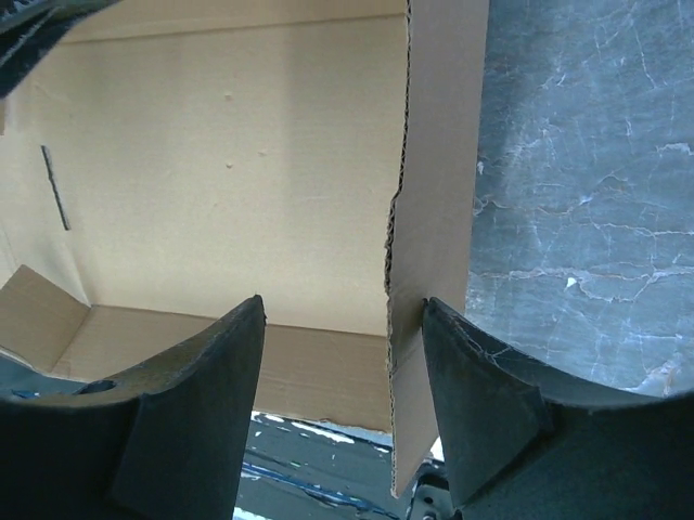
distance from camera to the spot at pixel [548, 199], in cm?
21.4
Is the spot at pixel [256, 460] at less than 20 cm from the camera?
no
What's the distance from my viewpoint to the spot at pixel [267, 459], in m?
0.338
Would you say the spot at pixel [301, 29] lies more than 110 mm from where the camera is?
yes
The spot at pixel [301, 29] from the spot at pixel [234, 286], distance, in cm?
16.0
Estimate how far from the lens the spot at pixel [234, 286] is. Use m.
0.283
